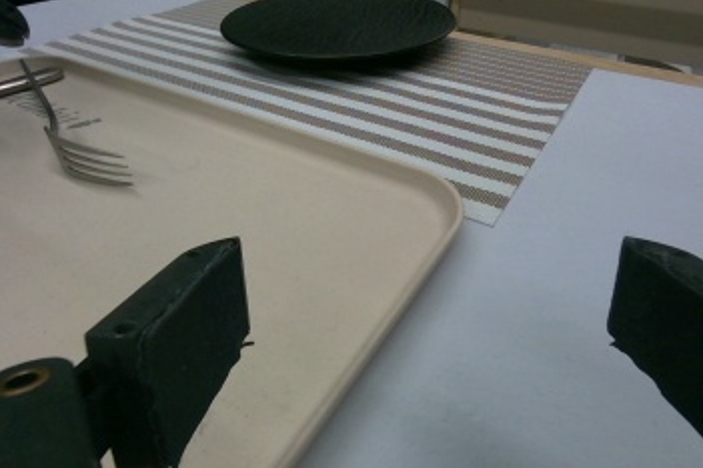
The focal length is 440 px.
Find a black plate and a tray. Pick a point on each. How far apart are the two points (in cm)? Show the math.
Black plate: pixel (327, 25), depth ≈ 41.2 cm
Tray: pixel (345, 219), depth ≈ 20.6 cm
Gap in the image plane ≈ 19.4 cm
Depth gap = 41.2 - 20.6 = 20.6 cm
Straight-line distance = √(gap in the image plane² + depth gap²) = √(19.4² + 20.6²) = 28.3 cm
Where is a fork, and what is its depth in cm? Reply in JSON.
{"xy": [85, 165], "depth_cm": 24.0}
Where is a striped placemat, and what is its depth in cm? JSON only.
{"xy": [457, 113], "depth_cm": 29.7}
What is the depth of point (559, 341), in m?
0.158
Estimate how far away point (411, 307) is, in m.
0.169
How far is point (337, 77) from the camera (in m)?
0.342
